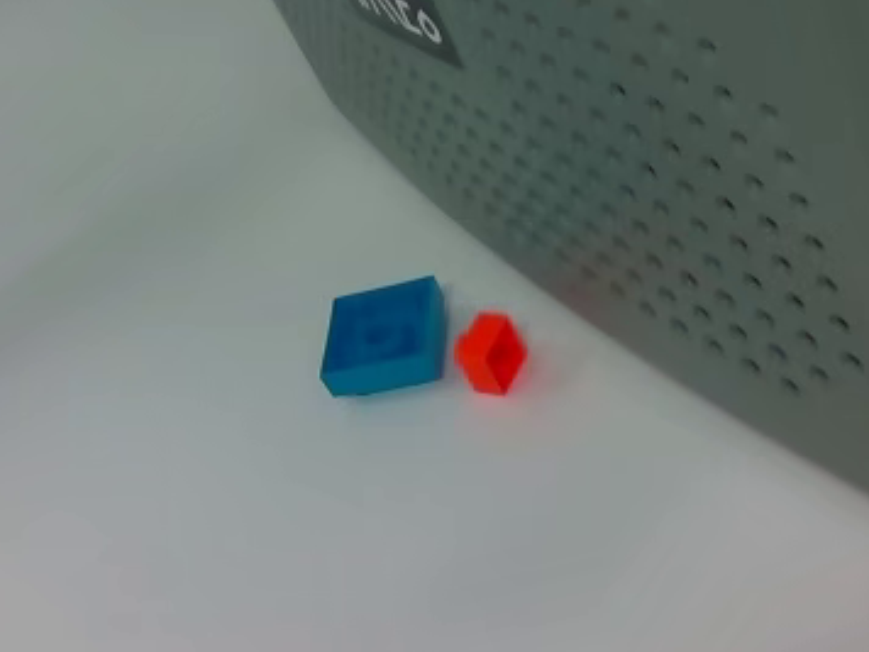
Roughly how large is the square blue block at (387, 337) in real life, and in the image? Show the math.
Real size ≈ 3.4 cm
Opposite edges: (325, 351), (445, 326)
Size in the image = √((445 − 325)² + (351 − 326)²) = 123 px
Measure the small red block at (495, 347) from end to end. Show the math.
Real size ≈ 1.9 cm
Opposite edges: (470, 381), (513, 325)
Size in the image = √((513 − 470)² + (381 − 325)²) = 71 px
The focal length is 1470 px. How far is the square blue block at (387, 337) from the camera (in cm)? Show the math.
Distance from the camera = focal length × real size ÷ size in the image = 1470 × 3.4 ÷ 123 = 40.6 cm
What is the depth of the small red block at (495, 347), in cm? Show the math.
Distance from the camera = focal length × real size ÷ size in the image = 1470 × 1.9 ÷ 71 = 39.3 cm
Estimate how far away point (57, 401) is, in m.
0.47
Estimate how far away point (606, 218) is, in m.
0.32
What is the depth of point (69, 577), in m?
0.41
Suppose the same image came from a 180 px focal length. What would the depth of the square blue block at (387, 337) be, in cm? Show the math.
Distance from the camera = focal length × real size ÷ size in the image = 180 × 3.4 ÷ 123 = 5.0 cm
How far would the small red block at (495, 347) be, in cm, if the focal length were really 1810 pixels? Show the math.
Distance from the camera = focal length × real size ÷ size in the image = 1810 × 1.9 ÷ 71 = 48.4 cm
